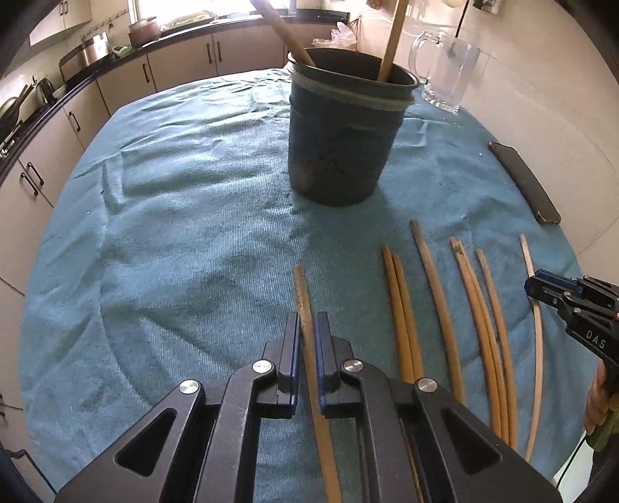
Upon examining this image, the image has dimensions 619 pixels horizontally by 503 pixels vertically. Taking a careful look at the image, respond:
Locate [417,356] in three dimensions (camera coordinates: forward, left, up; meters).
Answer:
(0.122, -0.065, -0.059)

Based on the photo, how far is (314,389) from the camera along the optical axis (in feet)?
0.373

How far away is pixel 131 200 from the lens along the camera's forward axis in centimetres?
17.1

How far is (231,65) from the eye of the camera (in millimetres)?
916

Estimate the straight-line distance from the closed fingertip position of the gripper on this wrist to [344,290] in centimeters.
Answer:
3.1

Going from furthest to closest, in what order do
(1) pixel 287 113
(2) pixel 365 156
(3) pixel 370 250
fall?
(1) pixel 287 113
(3) pixel 370 250
(2) pixel 365 156

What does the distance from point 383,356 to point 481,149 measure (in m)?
0.343

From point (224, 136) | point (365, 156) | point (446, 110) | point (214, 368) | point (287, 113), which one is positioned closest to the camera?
point (214, 368)

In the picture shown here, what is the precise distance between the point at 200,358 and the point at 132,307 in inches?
2.45

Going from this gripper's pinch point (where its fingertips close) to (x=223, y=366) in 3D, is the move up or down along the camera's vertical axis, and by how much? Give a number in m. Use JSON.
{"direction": "down", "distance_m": 0.026}

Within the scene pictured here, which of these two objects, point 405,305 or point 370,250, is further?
point 370,250

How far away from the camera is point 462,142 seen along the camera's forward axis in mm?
259

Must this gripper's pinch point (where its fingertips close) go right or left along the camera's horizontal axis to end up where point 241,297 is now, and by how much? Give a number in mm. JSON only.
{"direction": "left", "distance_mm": 40}

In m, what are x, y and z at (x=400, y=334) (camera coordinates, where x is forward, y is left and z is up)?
(0.129, -0.055, -0.046)

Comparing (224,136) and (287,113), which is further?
(287,113)

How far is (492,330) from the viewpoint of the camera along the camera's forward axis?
5.10 inches

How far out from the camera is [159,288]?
0.135m

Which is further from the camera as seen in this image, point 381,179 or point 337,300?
point 381,179

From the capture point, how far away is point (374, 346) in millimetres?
129

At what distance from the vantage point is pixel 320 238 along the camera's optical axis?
0.533 feet

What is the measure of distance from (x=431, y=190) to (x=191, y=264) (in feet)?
0.698

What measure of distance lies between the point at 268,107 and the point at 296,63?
0.184 metres

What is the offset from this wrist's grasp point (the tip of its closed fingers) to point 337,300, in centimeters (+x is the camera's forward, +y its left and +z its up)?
(1.1, -1.8, 0.9)

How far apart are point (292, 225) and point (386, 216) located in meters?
0.074

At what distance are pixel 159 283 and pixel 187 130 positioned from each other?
0.193 meters

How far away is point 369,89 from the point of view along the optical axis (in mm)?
93

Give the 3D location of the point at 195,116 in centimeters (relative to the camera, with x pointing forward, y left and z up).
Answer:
(24.4, 14.5, 18.3)
